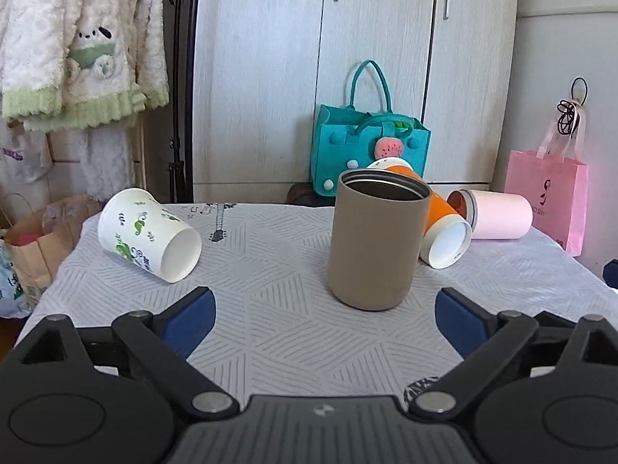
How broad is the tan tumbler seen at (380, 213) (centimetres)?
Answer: 7.1 cm
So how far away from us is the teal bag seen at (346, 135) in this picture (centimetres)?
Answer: 91.3 cm
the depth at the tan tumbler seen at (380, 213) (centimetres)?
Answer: 27.3 cm
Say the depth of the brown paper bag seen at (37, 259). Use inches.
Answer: 29.9 in
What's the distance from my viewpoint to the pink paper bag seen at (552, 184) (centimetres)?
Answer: 93.7 cm
